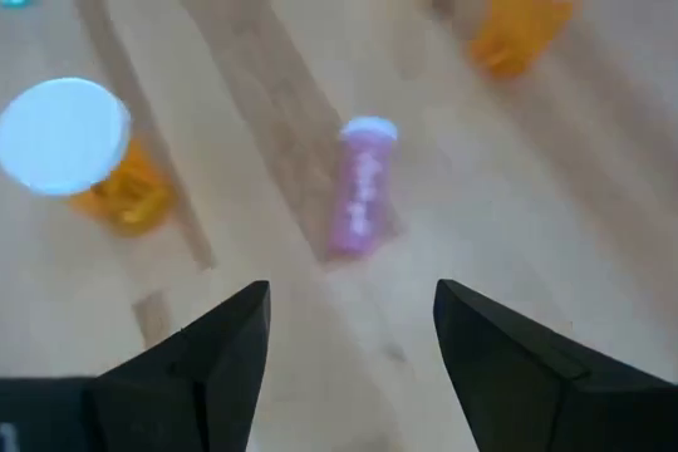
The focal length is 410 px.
If the right half of the photo were blacked out, could you still see the large orange bottle at (99, 165)? Return JSON.
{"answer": "yes"}
If I put my fingers on the right side of the pink bottle at (360, 188), from the camera's view, are they between the pink bottle at (360, 188) and the large orange bottle at (99, 165)? Return JSON.
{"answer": "no"}
Would the large orange bottle at (99, 165) need a longer hook than the pink bottle at (360, 188) to pull it in to the camera? Return JSON.
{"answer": "no"}
